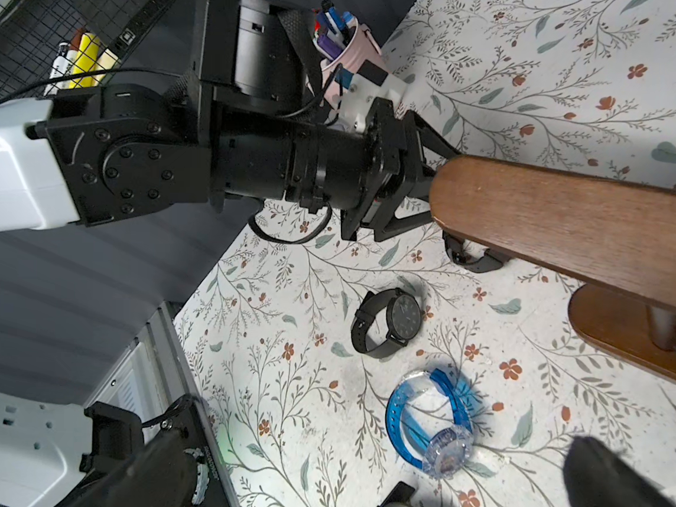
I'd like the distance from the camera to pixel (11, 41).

47 cm.

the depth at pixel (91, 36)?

43 cm.

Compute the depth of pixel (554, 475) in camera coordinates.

27 cm.

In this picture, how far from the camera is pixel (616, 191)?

17 cm.

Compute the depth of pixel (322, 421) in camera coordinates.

41 cm.

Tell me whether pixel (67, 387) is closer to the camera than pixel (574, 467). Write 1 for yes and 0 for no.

0

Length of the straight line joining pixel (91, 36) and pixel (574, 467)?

52 cm.

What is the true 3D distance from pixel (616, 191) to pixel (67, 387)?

79 cm.

